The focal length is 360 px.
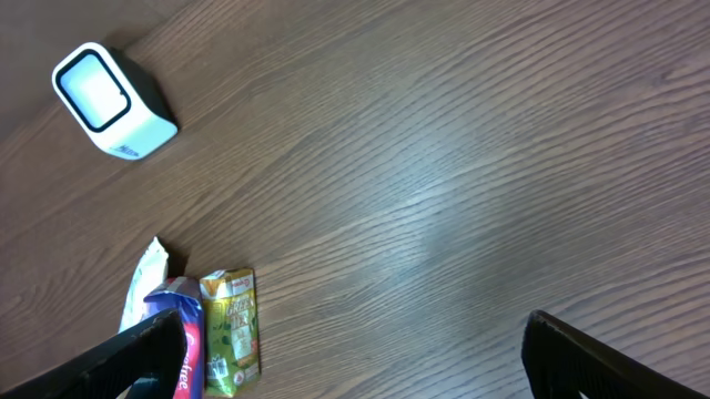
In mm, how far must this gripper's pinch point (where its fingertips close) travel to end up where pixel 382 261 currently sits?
319

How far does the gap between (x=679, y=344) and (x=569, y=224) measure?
141 millimetres

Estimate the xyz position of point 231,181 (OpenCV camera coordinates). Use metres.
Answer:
(-0.156, -0.021, 0.467)

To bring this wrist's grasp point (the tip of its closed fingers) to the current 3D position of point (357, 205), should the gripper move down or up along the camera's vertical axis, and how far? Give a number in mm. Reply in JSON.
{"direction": "up", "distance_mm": 26}

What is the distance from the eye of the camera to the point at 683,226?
13.20 inches

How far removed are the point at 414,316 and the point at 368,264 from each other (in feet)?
0.25

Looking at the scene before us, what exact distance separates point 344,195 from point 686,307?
349 mm

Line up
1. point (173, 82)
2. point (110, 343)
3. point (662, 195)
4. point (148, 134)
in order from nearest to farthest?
point (110, 343) < point (662, 195) < point (148, 134) < point (173, 82)

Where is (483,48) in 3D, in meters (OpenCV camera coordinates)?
(0.144, -0.164, 0.393)

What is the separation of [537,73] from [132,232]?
551mm

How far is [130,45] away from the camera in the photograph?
0.52m

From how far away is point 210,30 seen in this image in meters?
0.49

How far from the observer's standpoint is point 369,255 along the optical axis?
1.357 ft

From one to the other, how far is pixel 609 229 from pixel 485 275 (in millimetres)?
127

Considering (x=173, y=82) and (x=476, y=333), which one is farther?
(x=173, y=82)

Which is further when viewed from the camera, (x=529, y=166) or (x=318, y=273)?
(x=318, y=273)

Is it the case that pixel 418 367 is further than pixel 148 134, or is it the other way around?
pixel 148 134

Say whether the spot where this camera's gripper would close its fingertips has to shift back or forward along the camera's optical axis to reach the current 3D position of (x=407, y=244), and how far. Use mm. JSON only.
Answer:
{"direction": "forward", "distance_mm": 308}

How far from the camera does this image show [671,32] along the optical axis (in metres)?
0.35

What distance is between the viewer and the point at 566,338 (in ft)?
0.25

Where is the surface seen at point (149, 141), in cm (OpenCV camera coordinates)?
(-27.0, -7.5, 47.6)

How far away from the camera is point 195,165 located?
1.582 feet

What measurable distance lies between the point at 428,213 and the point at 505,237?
0.08 metres

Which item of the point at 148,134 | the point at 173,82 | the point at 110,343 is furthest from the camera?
the point at 173,82

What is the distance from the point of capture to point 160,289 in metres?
0.37

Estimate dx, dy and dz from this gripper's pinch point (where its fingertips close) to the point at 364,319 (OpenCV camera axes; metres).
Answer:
(0.015, 0.105, 0.317)

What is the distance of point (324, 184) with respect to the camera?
0.43 m
